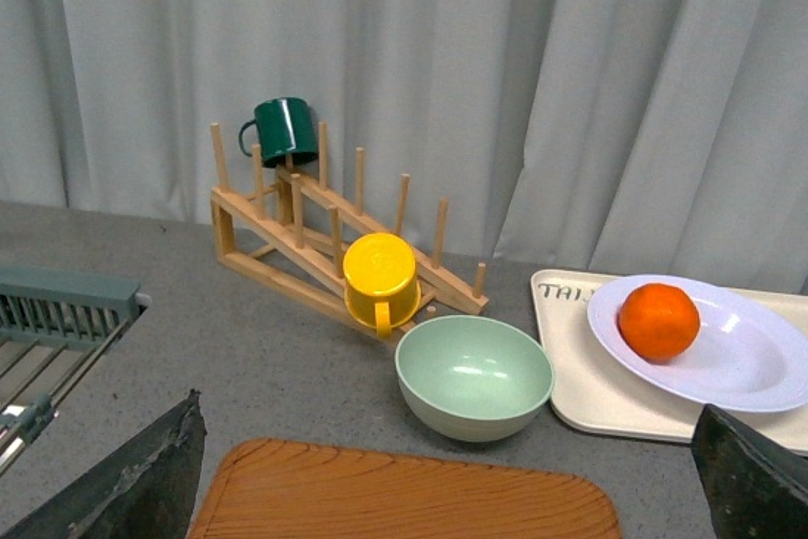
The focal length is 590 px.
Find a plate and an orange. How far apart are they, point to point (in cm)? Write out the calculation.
Plate: at (748, 363), depth ≈ 62.7 cm
Orange: at (660, 320), depth ≈ 57.2 cm
Offset across the image ≈ 13.0 cm
Depth offset = 62.7 − 57.2 = 5.5 cm
Total distance = √(offset across the image² + depth offset²) = √(13.0² + 5.5²) = 14.1 cm
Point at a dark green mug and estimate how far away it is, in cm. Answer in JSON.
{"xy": [280, 120], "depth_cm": 66.0}
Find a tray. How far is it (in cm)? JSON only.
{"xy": [598, 396], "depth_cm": 56.1}
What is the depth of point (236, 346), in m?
0.596
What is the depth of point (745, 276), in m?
0.748
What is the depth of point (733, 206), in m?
0.700
